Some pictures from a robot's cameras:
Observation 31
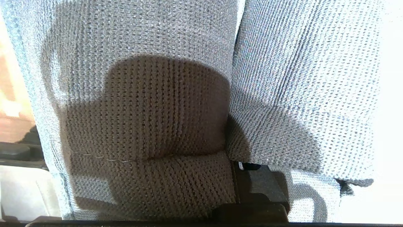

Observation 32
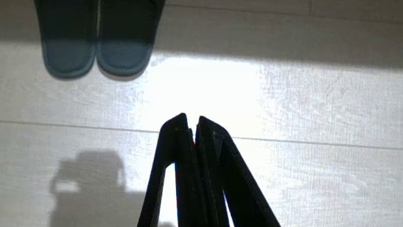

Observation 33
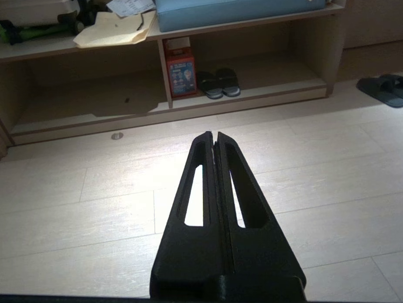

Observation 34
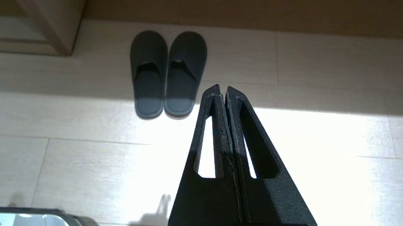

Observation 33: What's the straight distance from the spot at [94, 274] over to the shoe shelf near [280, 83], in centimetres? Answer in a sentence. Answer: A string stretched from the spot at [94, 274] to the shoe shelf near [280, 83] would measure 121.5 centimeters.
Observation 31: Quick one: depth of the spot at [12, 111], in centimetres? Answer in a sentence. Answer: The distance from the camera to the spot at [12, 111] is 50.5 centimeters.
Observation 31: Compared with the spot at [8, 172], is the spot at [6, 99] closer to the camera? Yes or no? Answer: no
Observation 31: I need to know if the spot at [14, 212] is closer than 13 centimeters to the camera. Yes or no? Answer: no
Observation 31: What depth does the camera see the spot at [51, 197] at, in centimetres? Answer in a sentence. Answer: The camera's distance to the spot at [51, 197] comes out to 29.2 centimeters.
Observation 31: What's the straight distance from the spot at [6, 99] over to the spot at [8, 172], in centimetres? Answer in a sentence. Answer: A straight line from the spot at [6, 99] to the spot at [8, 172] would be 33.3 centimeters long.
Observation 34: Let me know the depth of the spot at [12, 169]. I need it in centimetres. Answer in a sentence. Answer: The picture puts the spot at [12, 169] at a depth of 68.0 centimeters.
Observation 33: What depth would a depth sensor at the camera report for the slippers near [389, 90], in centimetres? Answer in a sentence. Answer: By my estimate, the slippers near [389, 90] are 145.1 centimeters from the camera.
